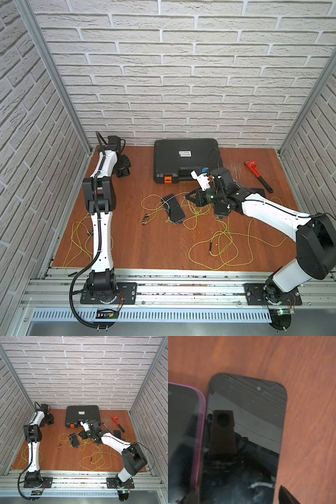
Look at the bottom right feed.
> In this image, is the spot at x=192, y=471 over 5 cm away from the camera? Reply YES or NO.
YES.
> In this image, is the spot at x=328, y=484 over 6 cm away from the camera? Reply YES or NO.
YES.
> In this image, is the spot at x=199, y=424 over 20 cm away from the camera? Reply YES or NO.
NO.
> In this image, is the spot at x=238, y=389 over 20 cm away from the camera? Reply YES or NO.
NO.
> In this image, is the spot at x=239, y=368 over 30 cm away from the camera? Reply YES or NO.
NO.
